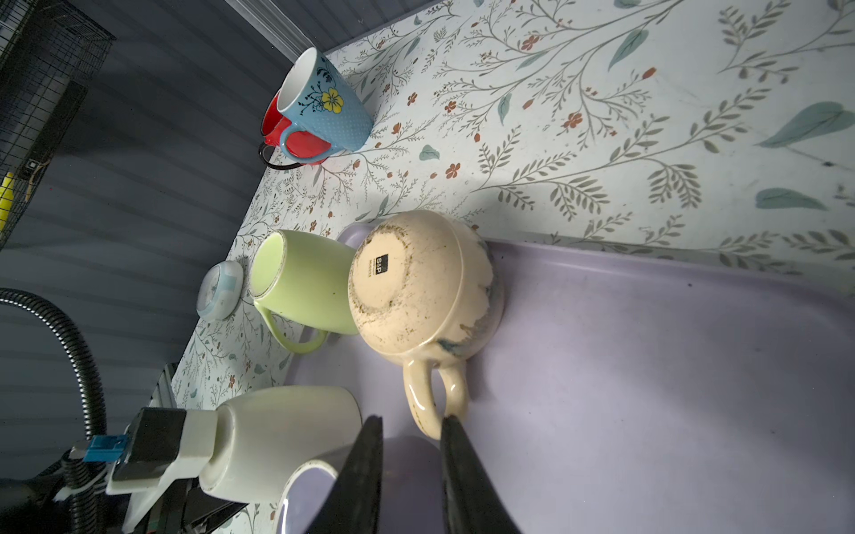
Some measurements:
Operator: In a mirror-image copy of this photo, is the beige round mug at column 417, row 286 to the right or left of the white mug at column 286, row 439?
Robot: left
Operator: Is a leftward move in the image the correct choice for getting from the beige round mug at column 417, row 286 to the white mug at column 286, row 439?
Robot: yes
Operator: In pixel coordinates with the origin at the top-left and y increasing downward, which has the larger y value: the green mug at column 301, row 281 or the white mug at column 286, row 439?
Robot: the white mug
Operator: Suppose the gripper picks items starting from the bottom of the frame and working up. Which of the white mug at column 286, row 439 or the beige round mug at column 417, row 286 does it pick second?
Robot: the beige round mug
